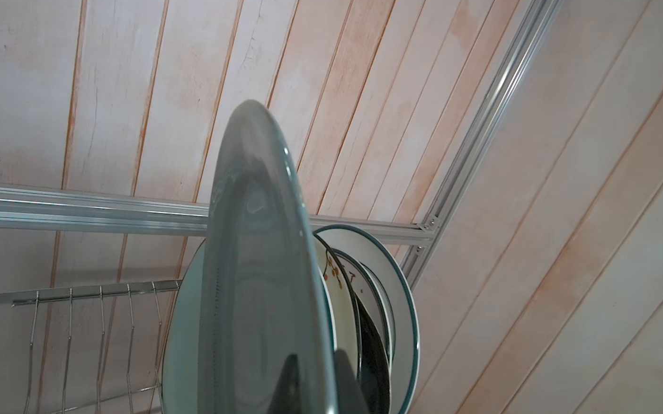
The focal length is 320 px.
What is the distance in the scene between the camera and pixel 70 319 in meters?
0.39

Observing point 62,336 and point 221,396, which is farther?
point 62,336

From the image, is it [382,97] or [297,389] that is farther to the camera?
[382,97]

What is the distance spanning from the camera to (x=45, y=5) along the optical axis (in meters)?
0.27

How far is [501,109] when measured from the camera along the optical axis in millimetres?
610

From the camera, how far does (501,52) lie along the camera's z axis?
1.963 ft

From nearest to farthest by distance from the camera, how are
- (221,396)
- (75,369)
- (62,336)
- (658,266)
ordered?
(221,396), (62,336), (75,369), (658,266)

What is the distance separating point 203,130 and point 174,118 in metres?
0.04

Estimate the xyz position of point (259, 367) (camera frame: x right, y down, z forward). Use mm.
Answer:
(-29, 60, 132)

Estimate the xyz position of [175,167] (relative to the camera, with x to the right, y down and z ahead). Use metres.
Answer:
(-0.197, -0.048, 0.391)

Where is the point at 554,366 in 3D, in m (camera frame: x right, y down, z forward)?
(0.358, 0.238, 0.546)

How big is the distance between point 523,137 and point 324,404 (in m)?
0.65

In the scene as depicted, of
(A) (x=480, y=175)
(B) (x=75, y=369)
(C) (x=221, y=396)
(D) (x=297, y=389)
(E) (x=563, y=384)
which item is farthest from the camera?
(A) (x=480, y=175)

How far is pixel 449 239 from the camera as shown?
0.69 metres

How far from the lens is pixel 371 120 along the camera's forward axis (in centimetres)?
51.8

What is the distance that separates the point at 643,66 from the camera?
47.9 cm

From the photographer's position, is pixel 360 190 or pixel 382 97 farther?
pixel 360 190

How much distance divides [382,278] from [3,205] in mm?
361

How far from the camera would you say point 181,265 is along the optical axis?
454 millimetres

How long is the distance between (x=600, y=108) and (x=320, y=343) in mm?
640

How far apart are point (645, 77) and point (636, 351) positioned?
36.7cm

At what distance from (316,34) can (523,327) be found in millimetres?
566

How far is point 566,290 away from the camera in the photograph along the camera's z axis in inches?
21.20
